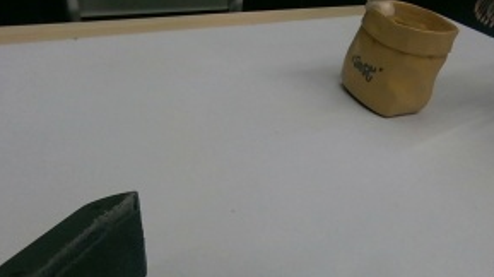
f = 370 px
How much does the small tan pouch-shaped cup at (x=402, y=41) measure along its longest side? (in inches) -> I'd put the small tan pouch-shaped cup at (x=402, y=41) at 4.1 inches.
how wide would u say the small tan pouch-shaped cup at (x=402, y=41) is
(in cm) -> 7.3 centimeters
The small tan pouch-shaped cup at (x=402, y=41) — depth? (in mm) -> The small tan pouch-shaped cup at (x=402, y=41) sits about 283 millimeters away.
